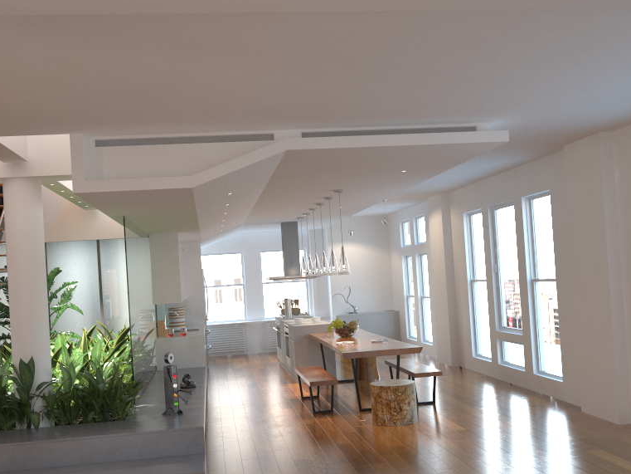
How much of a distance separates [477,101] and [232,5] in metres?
2.78

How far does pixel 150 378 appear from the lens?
9.16 metres

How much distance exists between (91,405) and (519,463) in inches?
144

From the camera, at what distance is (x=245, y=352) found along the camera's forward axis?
15382 millimetres

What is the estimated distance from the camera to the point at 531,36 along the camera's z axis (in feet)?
12.7

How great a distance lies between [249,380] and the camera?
11241mm

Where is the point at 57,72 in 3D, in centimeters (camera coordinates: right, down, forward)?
(-137, -87, 393)

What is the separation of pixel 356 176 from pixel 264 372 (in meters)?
5.59

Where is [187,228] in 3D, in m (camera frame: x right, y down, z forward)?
(-1.68, -0.11, 9.66)

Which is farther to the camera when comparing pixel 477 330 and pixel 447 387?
pixel 477 330

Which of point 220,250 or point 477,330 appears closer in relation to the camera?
point 477,330

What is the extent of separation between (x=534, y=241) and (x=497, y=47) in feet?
17.1

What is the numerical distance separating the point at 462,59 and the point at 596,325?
3.91 metres

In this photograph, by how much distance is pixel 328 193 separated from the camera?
8.85m

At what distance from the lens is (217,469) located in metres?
6.00

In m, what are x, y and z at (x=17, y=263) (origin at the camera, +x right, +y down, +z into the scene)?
(-2.62, 0.23, 6.45)

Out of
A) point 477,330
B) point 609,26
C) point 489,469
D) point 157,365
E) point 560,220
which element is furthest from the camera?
point 477,330

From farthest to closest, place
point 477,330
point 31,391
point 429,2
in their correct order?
point 477,330 > point 31,391 > point 429,2

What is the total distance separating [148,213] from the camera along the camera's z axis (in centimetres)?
735

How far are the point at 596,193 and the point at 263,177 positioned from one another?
124 inches

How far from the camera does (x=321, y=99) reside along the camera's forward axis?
4904 millimetres

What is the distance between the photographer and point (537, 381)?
8699mm

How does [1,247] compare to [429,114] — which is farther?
[1,247]
